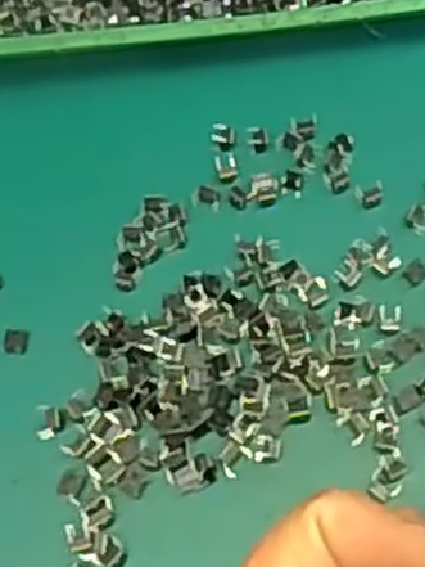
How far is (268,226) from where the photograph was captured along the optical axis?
31.3cm

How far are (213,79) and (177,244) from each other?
58 mm

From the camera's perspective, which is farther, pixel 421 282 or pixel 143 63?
pixel 143 63

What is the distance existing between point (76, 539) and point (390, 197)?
0.442 ft

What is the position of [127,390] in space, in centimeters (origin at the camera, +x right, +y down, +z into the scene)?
(-2.4, 3.0, 29.7)

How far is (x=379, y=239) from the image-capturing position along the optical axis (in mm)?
308

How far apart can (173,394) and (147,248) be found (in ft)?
0.152

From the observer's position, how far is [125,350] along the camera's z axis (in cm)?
30.2

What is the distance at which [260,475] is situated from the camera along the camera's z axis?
0.953 ft

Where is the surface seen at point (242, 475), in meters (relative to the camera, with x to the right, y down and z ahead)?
(0.009, 0.053, 0.290)

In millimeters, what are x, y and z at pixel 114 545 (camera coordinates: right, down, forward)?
(-26, 70, 285)

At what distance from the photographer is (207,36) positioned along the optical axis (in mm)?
318

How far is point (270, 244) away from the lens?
0.310 meters

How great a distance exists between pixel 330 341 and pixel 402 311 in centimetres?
2.3

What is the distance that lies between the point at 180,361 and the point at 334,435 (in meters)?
0.049

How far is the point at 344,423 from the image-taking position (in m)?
0.291

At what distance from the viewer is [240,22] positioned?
31.7cm

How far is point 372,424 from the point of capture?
28.8 cm

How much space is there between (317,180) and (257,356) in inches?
2.40

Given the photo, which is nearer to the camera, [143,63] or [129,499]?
[129,499]
